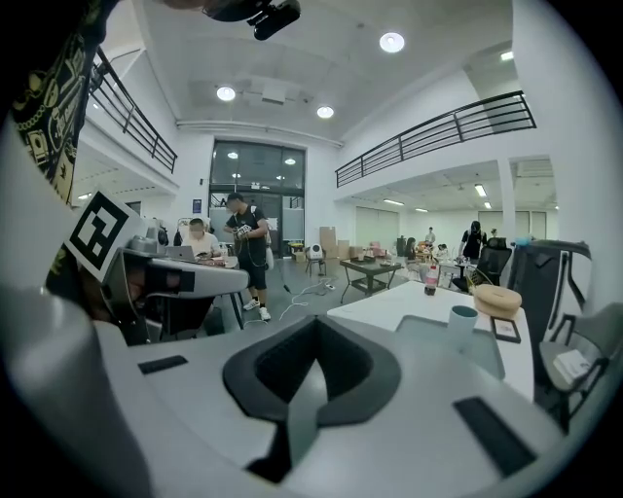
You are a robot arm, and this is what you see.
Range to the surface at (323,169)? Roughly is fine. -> 578 cm
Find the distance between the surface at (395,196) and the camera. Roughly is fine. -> 495 cm
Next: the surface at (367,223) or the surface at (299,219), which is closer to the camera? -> The surface at (299,219)
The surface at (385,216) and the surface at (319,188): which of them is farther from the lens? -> The surface at (385,216)
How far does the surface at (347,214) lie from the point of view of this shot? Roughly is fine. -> 642 cm
